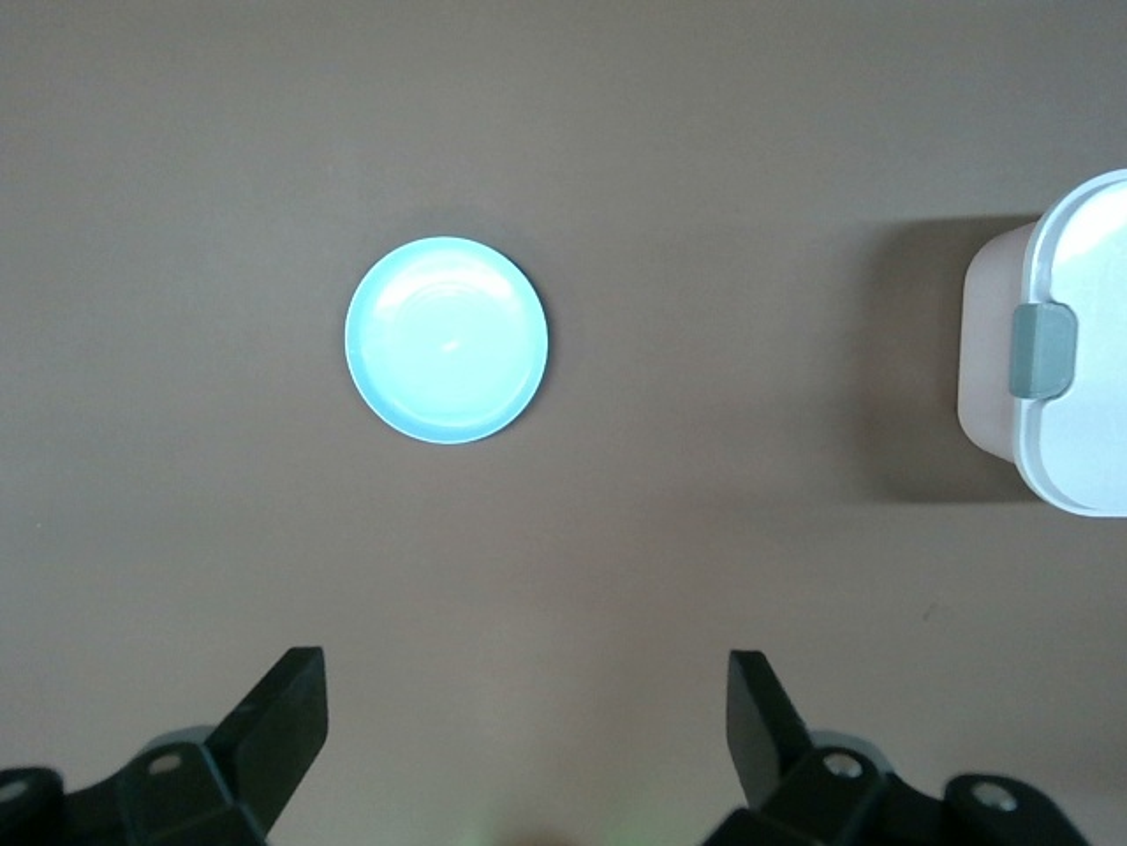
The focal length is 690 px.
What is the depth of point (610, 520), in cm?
65.3
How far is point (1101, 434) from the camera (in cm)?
46.9
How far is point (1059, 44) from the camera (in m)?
0.574
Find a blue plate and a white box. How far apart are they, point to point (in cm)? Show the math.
Blue plate: at (446, 337), depth ≈ 62.8 cm
White box: at (1057, 344), depth ≈ 45.9 cm
Gap across the image ≈ 44.5 cm
Depth gap = 62.8 − 45.9 = 16.9 cm
Total distance = √(gap across the image² + depth gap²) = √(44.5² + 16.9²) = 47.6 cm
